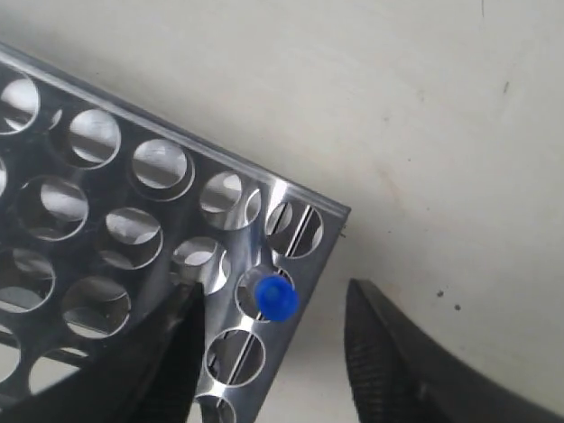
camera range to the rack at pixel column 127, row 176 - 14.8 cm
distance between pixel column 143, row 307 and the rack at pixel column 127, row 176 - 4.6 cm
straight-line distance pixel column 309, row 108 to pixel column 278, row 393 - 16.9 cm
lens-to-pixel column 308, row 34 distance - 24.0 cm
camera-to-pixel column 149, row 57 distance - 22.2 cm
